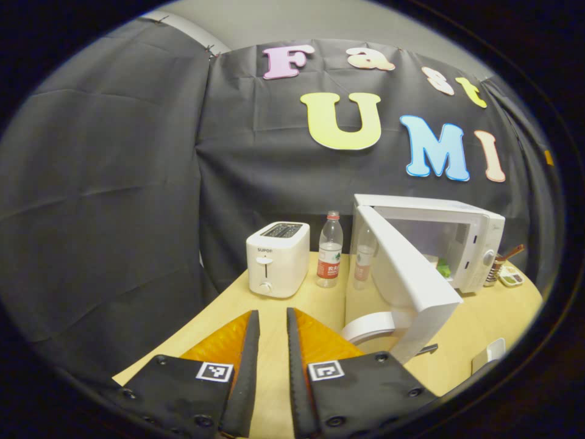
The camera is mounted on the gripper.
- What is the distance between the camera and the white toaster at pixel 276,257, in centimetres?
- 45.1 centimetres
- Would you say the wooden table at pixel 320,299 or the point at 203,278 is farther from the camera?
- the point at 203,278
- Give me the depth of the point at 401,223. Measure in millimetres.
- 396 millimetres
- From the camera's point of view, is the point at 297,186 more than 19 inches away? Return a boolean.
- true
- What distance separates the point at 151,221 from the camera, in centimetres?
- 55.8 centimetres
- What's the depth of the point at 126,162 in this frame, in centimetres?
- 44.0 centimetres
